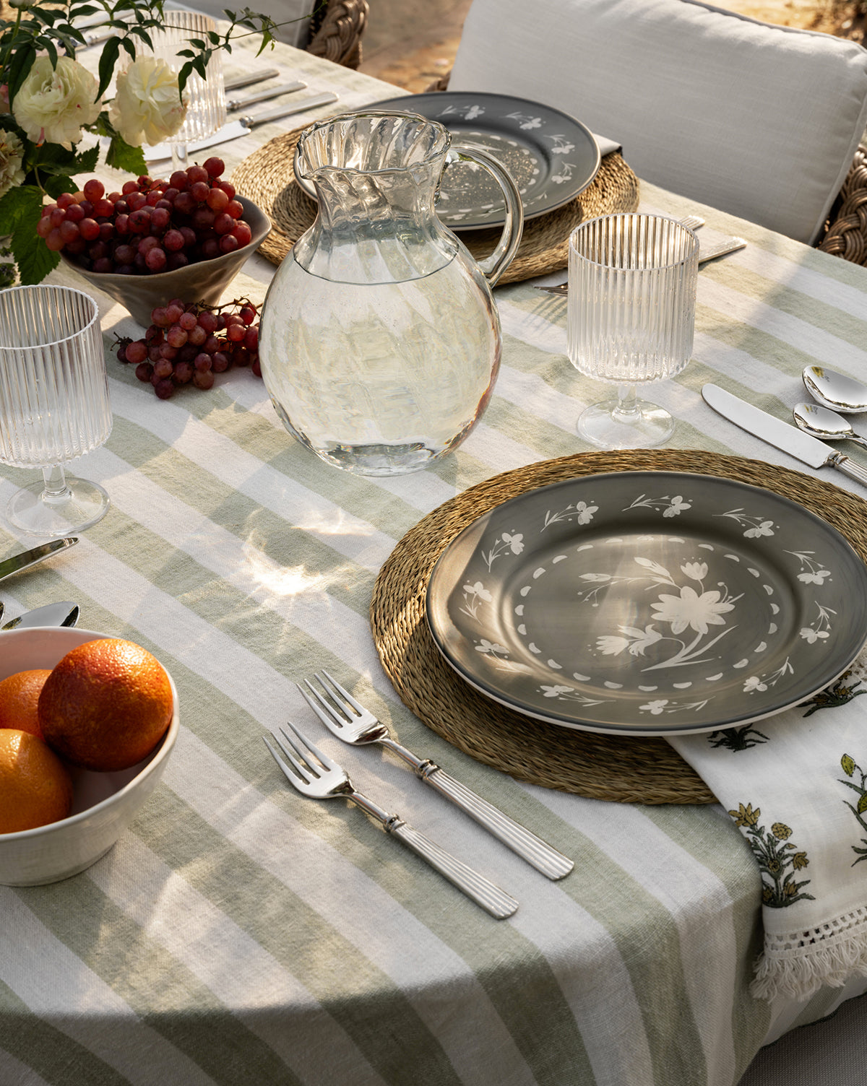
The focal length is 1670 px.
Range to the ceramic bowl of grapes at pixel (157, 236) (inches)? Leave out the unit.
47.9
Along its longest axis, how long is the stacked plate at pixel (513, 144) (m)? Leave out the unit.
0.263
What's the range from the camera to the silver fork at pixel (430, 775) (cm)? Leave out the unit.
92.5
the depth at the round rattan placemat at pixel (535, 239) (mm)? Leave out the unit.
1371
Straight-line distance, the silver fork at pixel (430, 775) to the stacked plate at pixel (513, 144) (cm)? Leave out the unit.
74.1
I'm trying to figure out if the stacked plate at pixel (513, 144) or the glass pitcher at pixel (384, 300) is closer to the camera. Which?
glass pitcher
